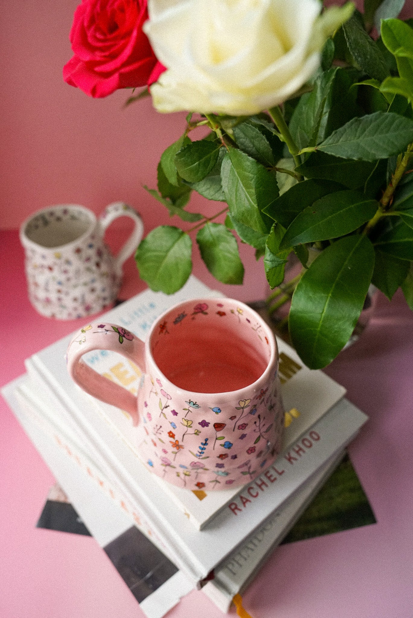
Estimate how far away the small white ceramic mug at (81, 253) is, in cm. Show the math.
Edge pixels: (19, 234), (143, 234)
Physical size ≈ 15.9 cm
Size in pixels = 143 - 19 = 124 px
Focal length ≈ 480 px
Depth = focal length × physical size / size in pixels = 480 × 15.9 / 124 = 61.5 cm
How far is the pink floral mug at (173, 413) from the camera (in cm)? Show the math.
Edge pixels: (68, 371), (278, 371)
Physical size ≈ 16.8 cm
Size in pixels = 278 - 68 = 210 px
Depth = focal length × physical size / size in pixels = 480 × 16.8 / 210 = 38.4 cm
